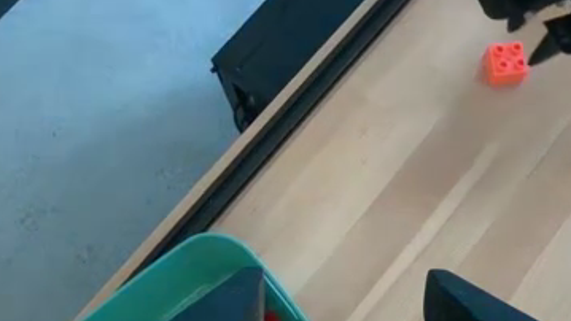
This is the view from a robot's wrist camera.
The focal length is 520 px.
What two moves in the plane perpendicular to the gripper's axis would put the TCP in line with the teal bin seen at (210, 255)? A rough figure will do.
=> 3 in left / 5 in down
